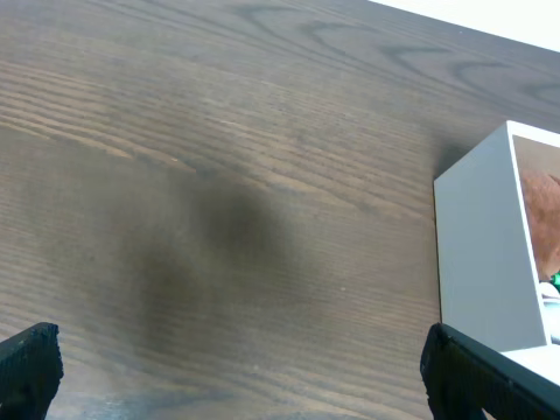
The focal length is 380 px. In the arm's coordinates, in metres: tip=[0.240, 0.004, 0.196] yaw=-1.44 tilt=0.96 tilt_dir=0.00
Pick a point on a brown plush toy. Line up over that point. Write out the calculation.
Brown plush toy: pixel (553, 216)
Where the gripper would land: (183, 388)
Error right in the picture ≈ 0.277 m
Error up in the picture ≈ 0.122 m
Picture right, in the arm's axes = (cos(yaw), sin(yaw)) = (cos(-1.44), sin(-1.44)) = (0.130, -0.991)
Picture up, in the arm's axes = (-sin(yaw), cos(yaw)) = (0.991, 0.130)
Move = error right * picture right + error up * picture up = 0.277 * (0.130, -0.991) + 0.122 * (0.991, 0.130) = (0.157, -0.259) m
Goal = tip + move = (0.240, 0.004) + (0.157, -0.259) = (0.397, -0.255) m
Length of the move = sqrt(0.157^2 + (-0.259)^2) = 0.303 m
Already lined up (within 0.02 m)? 0.303 >= 0.02, so no
